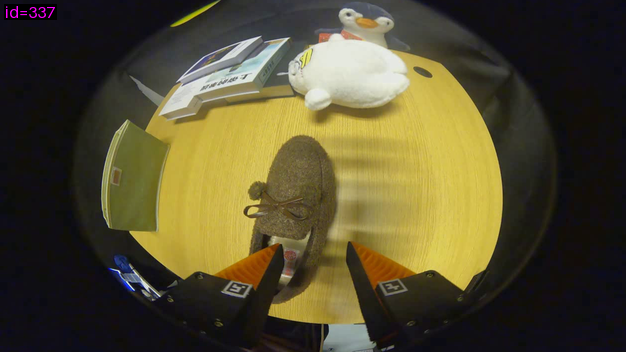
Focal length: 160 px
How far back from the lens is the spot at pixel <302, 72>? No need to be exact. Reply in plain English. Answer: Roughly 20 centimetres from the viewpoint.
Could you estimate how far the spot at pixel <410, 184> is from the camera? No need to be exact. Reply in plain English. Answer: It's 21 centimetres away.
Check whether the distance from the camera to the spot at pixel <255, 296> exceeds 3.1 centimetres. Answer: yes
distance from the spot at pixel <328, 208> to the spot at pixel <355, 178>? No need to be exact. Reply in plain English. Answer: It comes to 7 centimetres.
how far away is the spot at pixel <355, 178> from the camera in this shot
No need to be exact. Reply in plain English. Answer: Roughly 22 centimetres.
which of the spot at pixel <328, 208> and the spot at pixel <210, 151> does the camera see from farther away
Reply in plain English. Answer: I think the spot at pixel <210, 151>.
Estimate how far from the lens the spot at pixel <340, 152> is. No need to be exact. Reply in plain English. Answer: Estimated at 23 centimetres.
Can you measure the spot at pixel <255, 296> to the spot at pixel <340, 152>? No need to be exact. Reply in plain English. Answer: About 22 centimetres apart.
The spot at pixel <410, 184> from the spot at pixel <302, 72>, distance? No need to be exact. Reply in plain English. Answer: Somewhere around 25 centimetres.
